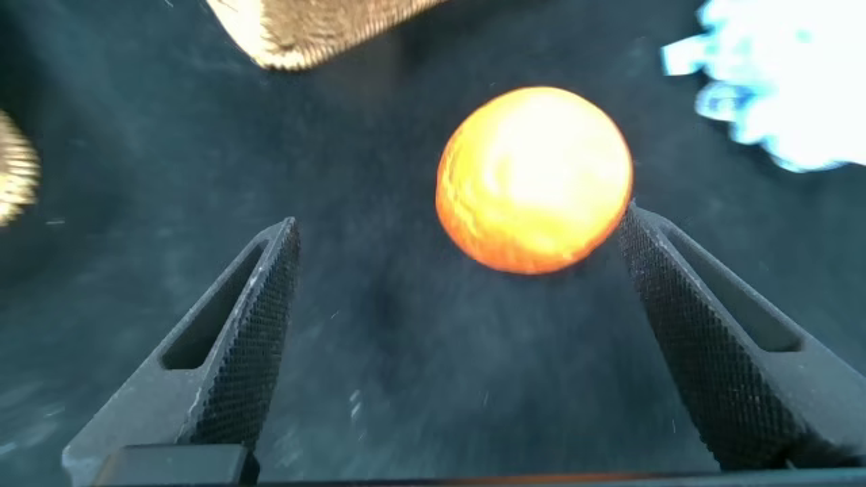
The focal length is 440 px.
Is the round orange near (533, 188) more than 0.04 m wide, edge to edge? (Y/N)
Y

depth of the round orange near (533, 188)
Approximately 153 mm

